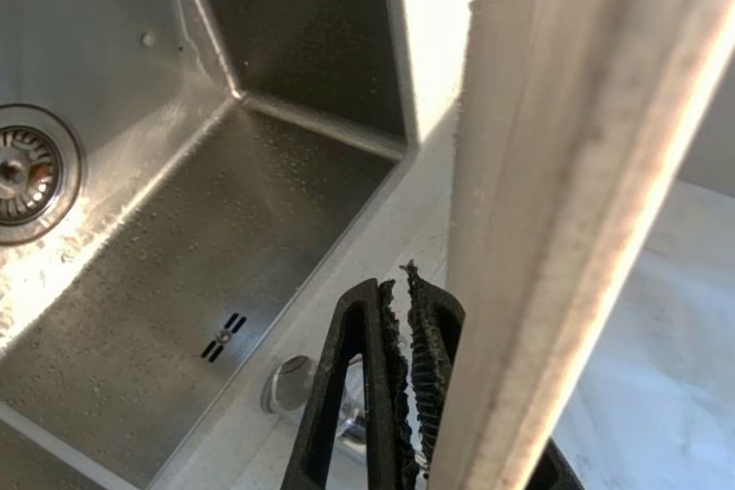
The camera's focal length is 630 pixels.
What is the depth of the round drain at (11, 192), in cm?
51.1
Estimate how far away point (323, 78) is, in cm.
58.1
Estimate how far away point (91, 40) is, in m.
0.507
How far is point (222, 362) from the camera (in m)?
0.529
